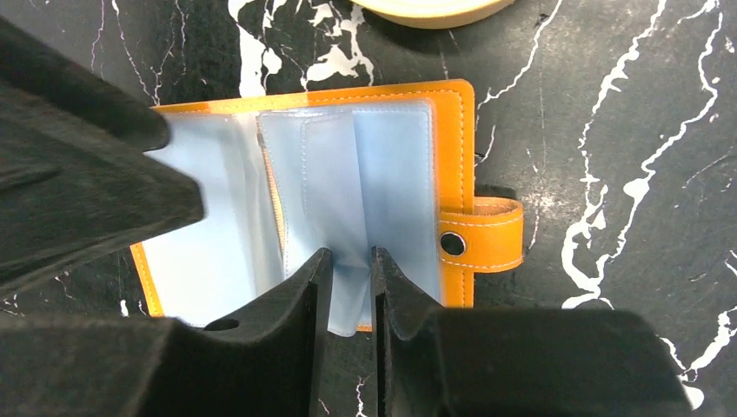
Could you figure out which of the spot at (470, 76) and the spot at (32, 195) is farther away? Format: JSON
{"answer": "spot at (470, 76)"}

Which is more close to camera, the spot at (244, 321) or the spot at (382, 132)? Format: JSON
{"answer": "spot at (244, 321)"}

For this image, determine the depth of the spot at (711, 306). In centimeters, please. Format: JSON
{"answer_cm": 13.3}

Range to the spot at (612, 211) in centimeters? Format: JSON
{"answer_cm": 12.9}

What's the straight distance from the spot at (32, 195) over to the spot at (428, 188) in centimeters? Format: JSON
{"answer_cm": 10.4}

